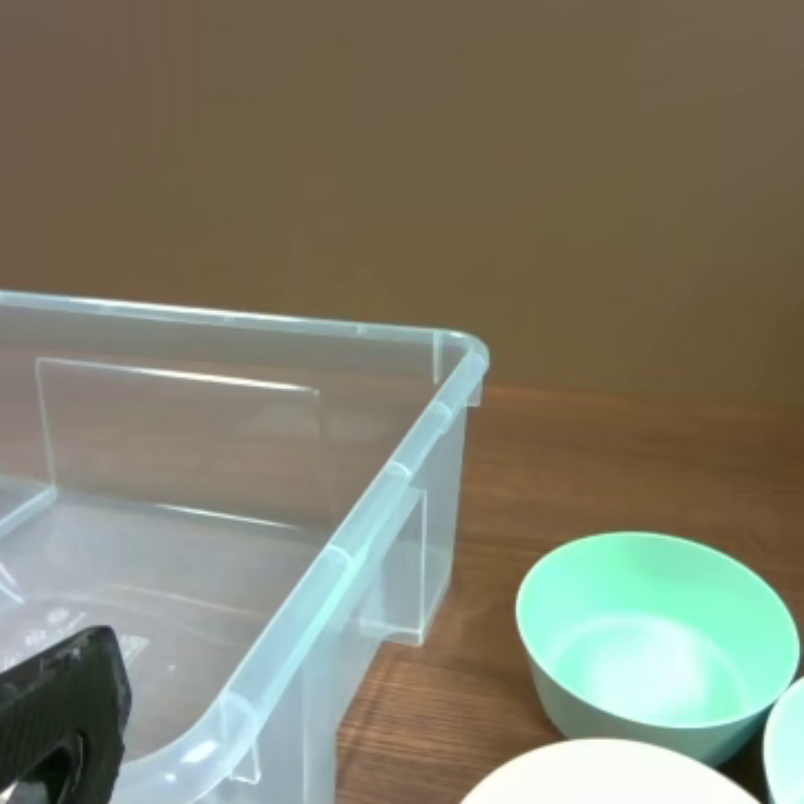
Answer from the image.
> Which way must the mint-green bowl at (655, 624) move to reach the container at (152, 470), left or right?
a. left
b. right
a
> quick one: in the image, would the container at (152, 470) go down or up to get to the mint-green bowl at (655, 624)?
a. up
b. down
b
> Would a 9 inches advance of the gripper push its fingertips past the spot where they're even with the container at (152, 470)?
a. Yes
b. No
b
